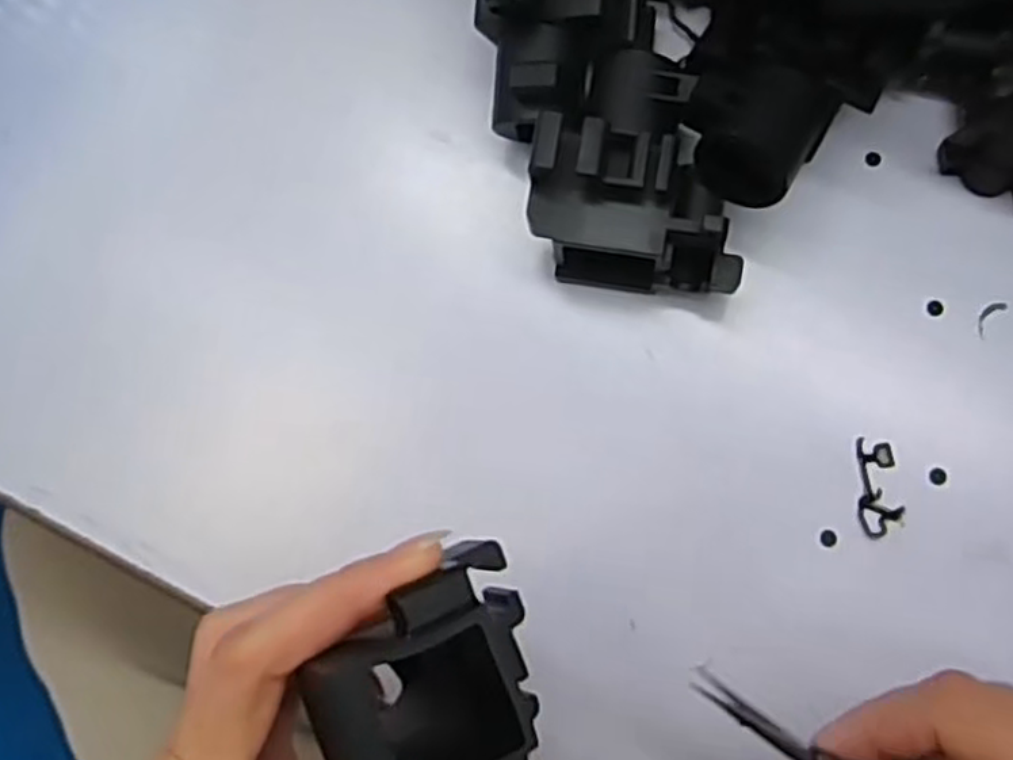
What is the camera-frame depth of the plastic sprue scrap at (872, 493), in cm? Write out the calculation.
Edges: (879, 440), (881, 539)
True span parallel to the image plane ≈ 3.1 cm
Apparent span = √((881 − 879)² + (539 − 440)²) = 99 px
Focal length ≈ 920 px
Distance from the camera = focal length × true span / apparent span = 920 × 3.1 / 99 = 28.8 cm
